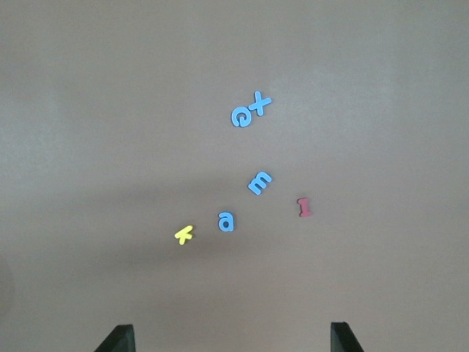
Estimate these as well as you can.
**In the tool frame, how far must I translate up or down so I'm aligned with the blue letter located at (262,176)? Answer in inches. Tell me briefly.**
Go 2.6 in up.

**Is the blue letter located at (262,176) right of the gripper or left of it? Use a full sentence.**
To grasp the blue letter located at (262,176), the jaws have to slide right.

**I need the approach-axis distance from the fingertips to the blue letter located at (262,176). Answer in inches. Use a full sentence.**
The fingertips would draw level with the blue letter located at (262,176) after a forward move of 15.6 in.

